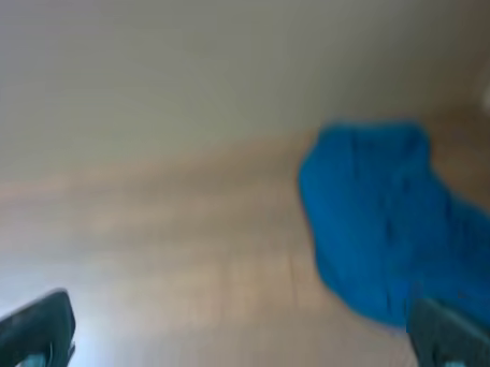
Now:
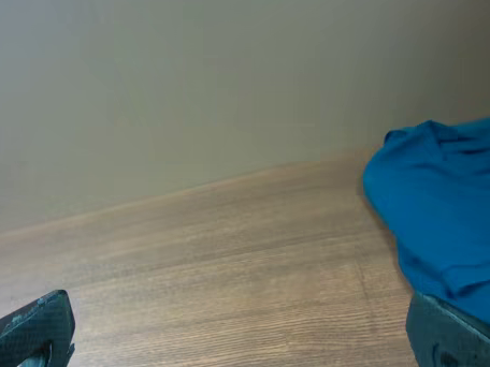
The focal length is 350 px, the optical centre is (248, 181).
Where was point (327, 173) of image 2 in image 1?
[271, 161]
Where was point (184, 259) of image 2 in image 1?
[164, 241]
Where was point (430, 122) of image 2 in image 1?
[352, 131]
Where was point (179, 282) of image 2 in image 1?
[165, 263]
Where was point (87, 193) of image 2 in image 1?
[57, 163]
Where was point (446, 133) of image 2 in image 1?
[361, 141]
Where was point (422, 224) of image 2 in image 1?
[332, 233]
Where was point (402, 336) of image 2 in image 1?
[311, 310]
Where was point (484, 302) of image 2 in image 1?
[356, 295]
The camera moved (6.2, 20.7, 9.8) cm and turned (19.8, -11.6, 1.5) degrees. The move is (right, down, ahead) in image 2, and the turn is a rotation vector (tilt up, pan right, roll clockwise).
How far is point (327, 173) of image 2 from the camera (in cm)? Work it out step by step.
In image 1: (271, 161)
Lens distortion: small
Without the rotation = (271, 161) rotated by (-19.8, 11.6, -1.5) degrees = (349, 285)
Parallax in y = 285 − 173 = 112 px
Pixels from centre = 285 − 181 = 104 px
Depth = (focal length × move down − pixels from centre × move ahead) / parallax = (350 × 20.7 − 104 × 9.8) / 112 = (7245 − 1019.2) / 112 = 6225.8 / 112 = 55.6 cm
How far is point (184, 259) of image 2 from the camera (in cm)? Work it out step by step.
In image 1: (164, 241)
Lens distortion: small
Without the rotation = (164, 241) rotated by (-19.8, 11.6, -1.5) degrees = (234, 377)
Parallax in y = 377 − 259 = 118 px
Pixels from centre = 377 − 181 = 196 px
Depth = (focal length × move down − pixels from centre × move ahead) / parallax = (350 × 20.7 − 196 × 9.8) / 118 = (7245 − 1920.8) / 118 = 5324.2 / 118 = 45.1 cm
